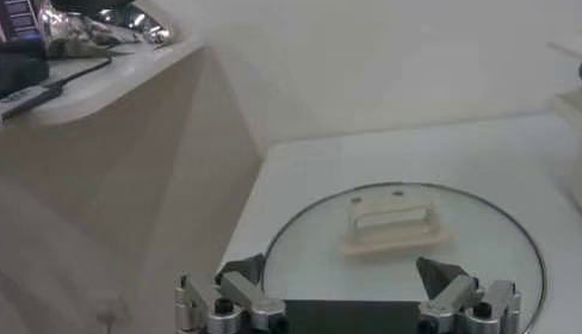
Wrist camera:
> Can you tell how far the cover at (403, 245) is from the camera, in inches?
14.6 in.
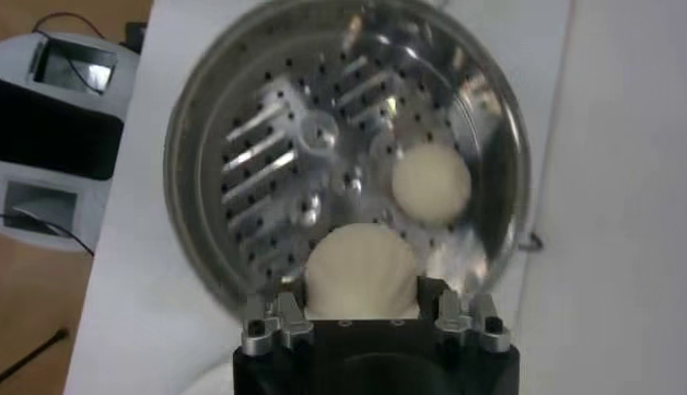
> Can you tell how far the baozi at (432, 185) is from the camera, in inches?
12.3 in.
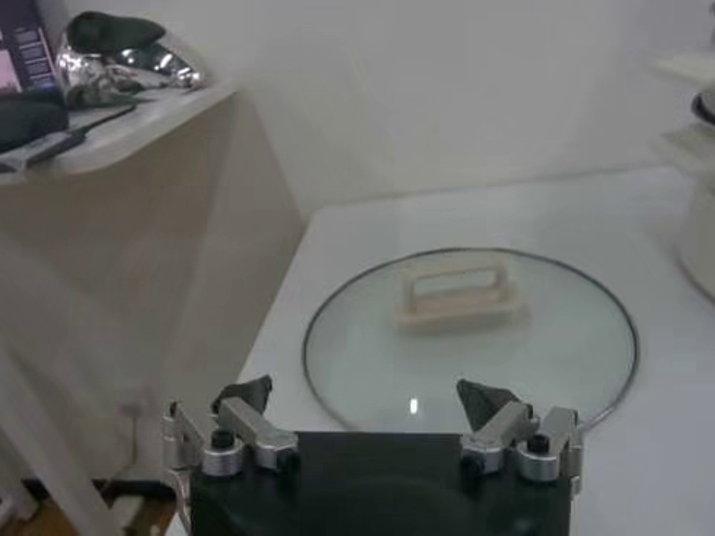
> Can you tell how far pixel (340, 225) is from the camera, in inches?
25.9 in.
